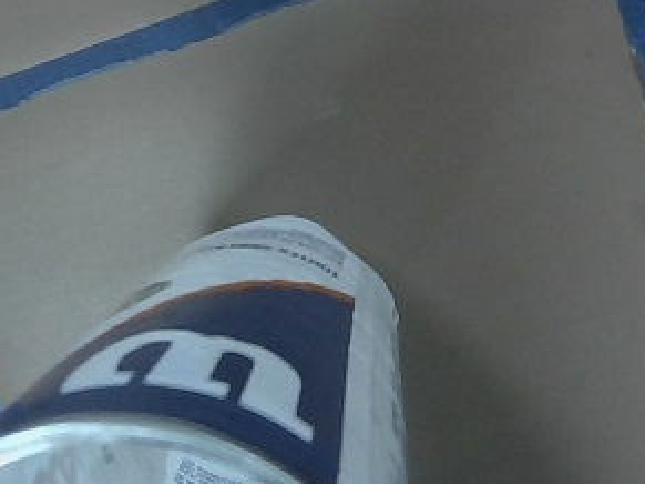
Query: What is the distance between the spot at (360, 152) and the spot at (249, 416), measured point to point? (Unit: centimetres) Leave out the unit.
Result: 19.0
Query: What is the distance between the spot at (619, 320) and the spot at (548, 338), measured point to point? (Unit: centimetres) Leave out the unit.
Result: 2.3
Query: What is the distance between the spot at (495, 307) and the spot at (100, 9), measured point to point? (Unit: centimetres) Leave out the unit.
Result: 16.0
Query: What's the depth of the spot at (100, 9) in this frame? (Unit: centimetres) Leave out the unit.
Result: 32.8
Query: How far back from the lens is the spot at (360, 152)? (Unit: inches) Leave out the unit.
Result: 13.0
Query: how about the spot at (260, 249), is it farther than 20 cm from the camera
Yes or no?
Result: yes
